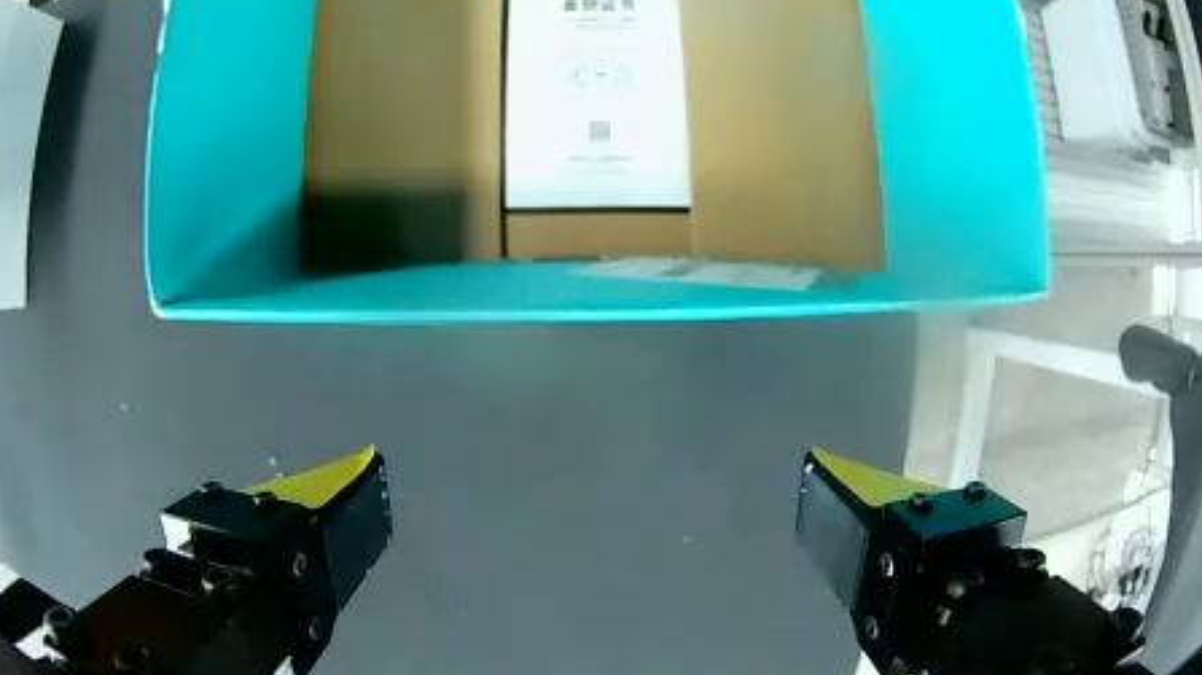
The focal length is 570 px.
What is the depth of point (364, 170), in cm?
34.5
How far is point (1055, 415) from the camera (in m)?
0.794
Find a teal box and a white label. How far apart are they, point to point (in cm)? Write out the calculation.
Teal box: pixel (221, 30), depth ~ 23.5 cm
White label: pixel (598, 84), depth ~ 34.9 cm
Difference across the image ~ 20.0 cm
Depth difference = 34.9 - 23.5 = 11.4 cm
Straight-line distance = sqrt(difference across the image**2 + depth difference**2) = sqrt(20.0**2 + 11.4**2) = 23.0 cm
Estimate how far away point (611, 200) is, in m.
0.350
